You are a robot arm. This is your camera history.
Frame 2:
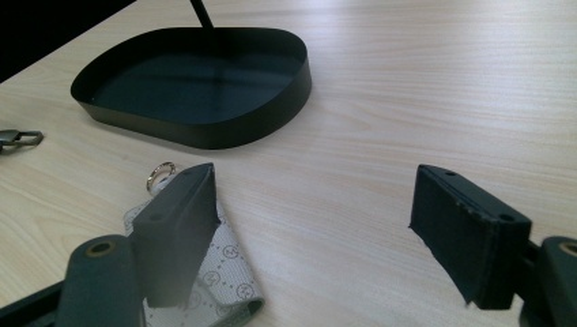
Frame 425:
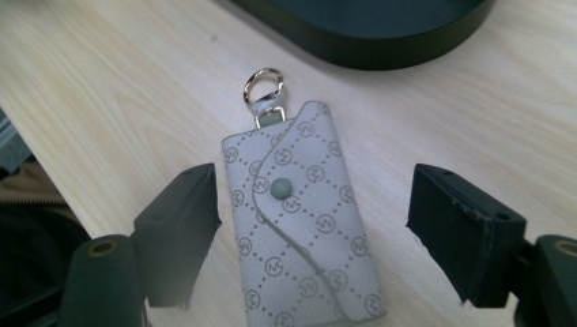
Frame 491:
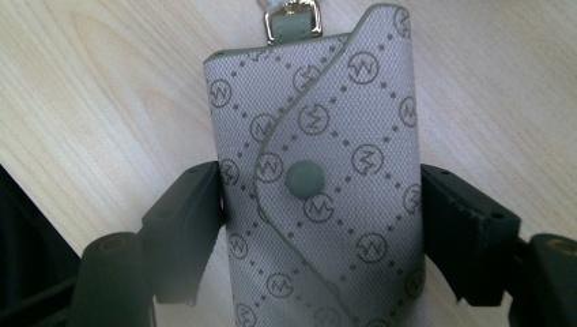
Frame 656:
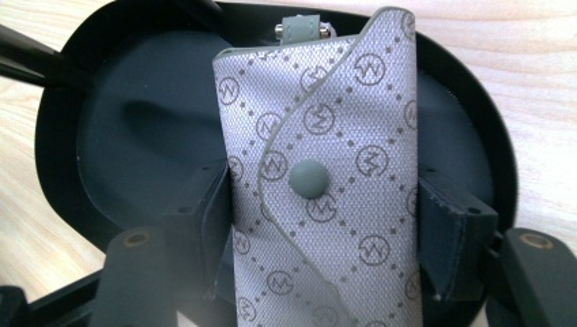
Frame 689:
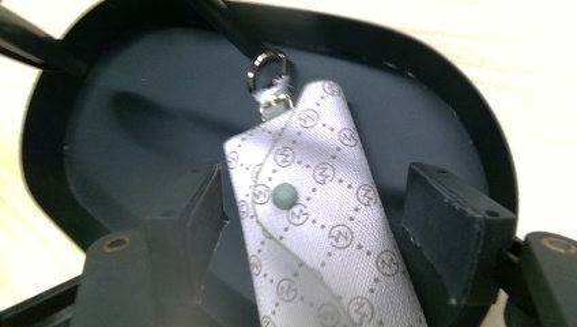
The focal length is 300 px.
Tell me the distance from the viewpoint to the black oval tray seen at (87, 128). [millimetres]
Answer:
225
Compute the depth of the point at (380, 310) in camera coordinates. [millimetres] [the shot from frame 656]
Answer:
81
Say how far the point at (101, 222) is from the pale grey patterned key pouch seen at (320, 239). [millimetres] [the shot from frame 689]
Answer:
163
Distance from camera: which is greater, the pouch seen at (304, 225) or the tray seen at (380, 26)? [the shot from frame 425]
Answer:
tray
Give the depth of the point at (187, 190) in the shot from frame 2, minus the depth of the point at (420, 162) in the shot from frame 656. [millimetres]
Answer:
-43
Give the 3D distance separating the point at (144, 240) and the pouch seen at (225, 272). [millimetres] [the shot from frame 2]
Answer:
91
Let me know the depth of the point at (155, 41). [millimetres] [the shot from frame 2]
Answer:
400
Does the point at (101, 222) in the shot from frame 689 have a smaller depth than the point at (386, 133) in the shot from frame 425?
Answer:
no
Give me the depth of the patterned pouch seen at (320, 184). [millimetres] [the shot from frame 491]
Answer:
81
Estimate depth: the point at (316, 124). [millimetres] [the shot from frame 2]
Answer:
246
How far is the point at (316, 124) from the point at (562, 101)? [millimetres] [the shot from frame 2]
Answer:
173
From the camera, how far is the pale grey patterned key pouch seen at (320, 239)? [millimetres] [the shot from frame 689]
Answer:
108
